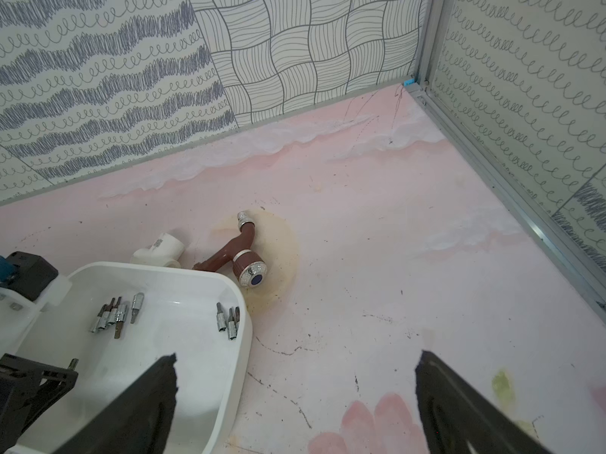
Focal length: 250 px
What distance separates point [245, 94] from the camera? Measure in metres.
The camera is 0.48 metres from point [245, 94].

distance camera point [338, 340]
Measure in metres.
0.28 metres, roughly.

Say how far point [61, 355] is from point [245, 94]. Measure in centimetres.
Just about 46 centimetres.

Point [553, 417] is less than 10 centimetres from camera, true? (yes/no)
no

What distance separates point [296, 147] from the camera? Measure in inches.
Around 18 inches.

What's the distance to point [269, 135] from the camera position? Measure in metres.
Approximately 0.48 metres.

